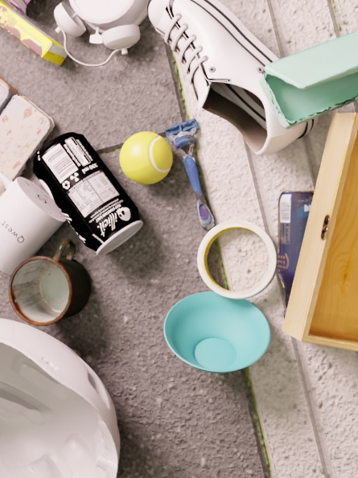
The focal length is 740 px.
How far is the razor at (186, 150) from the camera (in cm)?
91.3
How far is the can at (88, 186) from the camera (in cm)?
92.7
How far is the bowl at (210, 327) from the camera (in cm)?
86.9
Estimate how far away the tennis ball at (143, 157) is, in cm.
91.1
